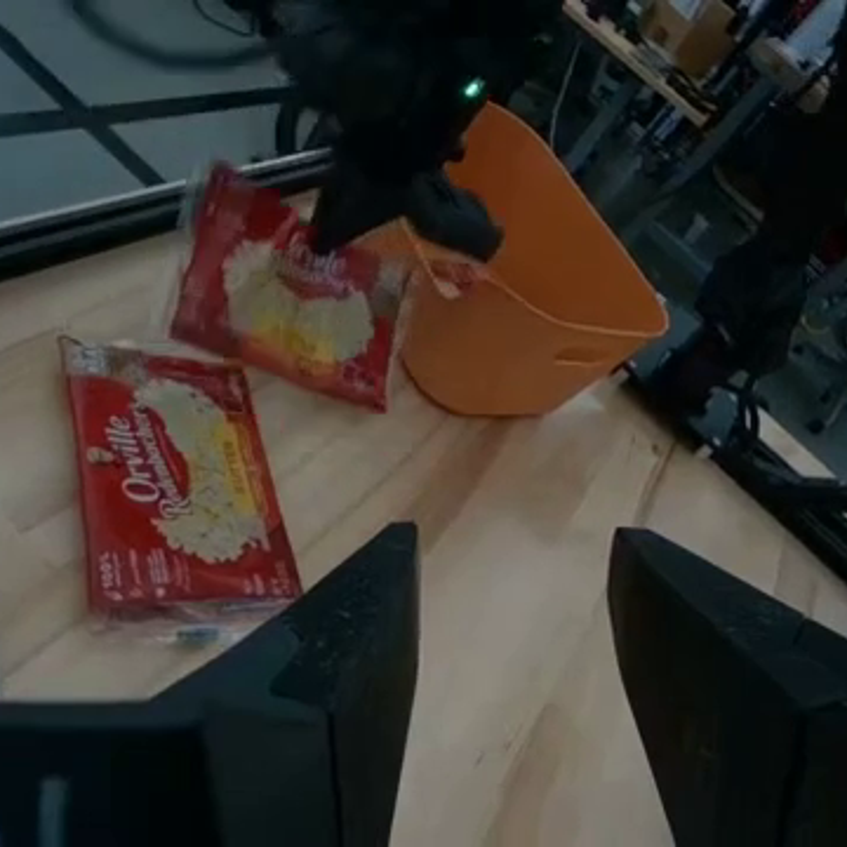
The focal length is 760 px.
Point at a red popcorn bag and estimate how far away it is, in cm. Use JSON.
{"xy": [184, 532], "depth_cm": 35.8}
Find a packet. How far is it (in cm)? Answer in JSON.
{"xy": [290, 309], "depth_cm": 44.3}
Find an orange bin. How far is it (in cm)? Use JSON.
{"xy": [514, 339], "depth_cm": 50.2}
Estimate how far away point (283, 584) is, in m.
0.38
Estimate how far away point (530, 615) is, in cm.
47.6
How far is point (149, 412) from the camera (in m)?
0.39
